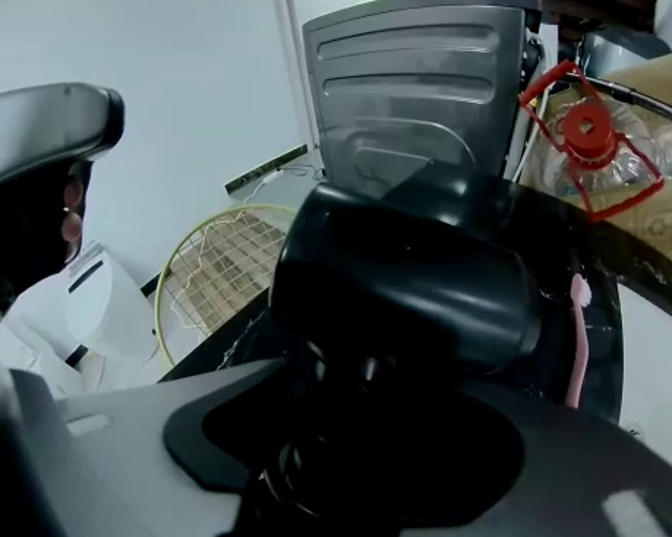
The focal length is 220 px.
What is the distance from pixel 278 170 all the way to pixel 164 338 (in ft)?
5.243

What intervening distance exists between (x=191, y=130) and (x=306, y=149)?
111.0 centimetres

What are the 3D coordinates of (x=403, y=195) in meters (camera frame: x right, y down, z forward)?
(0.083, -0.091, 0.258)

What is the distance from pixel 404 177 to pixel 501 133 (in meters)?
0.252

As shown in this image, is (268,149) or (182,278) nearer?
(182,278)

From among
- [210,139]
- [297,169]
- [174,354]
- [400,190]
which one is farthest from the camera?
[297,169]

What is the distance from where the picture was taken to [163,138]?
113.4 centimetres

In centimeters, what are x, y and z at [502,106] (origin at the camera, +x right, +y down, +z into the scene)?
(29.2, -28.5, 27.1)

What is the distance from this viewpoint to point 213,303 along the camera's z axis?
3.773 ft

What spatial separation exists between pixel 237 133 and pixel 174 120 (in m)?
0.496

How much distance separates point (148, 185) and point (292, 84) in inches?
56.42

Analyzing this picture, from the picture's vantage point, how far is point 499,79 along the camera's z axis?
9.59 inches

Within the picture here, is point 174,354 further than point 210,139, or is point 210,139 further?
point 210,139

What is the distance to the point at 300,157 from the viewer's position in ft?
6.459

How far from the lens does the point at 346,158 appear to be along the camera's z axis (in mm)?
601

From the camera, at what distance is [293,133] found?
1859 millimetres

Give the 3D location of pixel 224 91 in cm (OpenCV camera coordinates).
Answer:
(-83.7, -129.1, 126.0)

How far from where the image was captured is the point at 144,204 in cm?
122.1

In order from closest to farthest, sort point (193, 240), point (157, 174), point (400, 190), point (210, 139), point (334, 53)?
1. point (400, 190)
2. point (334, 53)
3. point (157, 174)
4. point (210, 139)
5. point (193, 240)

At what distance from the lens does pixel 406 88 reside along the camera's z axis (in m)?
0.363

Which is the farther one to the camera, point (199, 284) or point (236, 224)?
point (236, 224)

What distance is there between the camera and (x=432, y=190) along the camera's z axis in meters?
0.258

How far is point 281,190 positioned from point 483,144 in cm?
154.4
